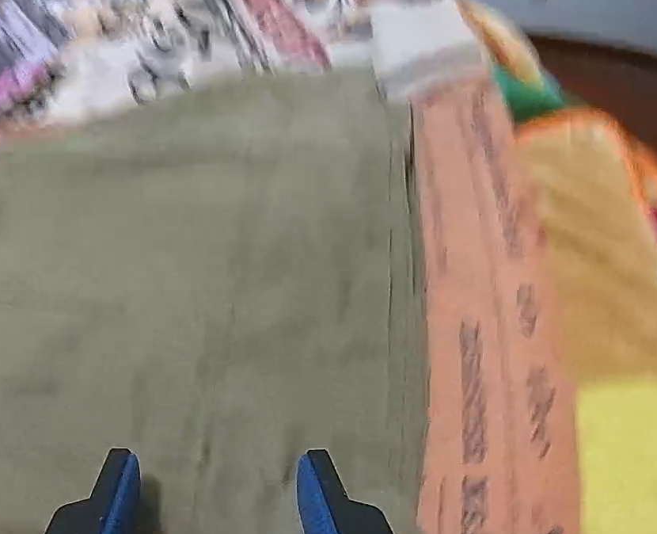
distance from camera to the spot at pixel (x=232, y=322)	17.4 centimetres
sensor-to-olive pants at (x=103, y=297) distance	17.3 centimetres
viewer distance to the spot at pixel (x=396, y=262)	21.6 centimetres
the spot at pixel (x=382, y=360) depth	18.0 centimetres
depth of the spot at pixel (x=582, y=221)	25.7 centimetres
the spot at pixel (x=445, y=349) depth estimate	20.8 centimetres
the spot at pixel (x=229, y=70) camera distance	36.4 centimetres
spatial distance the olive pants at (x=103, y=297) to the spot at pixel (x=382, y=360)	10.9 centimetres
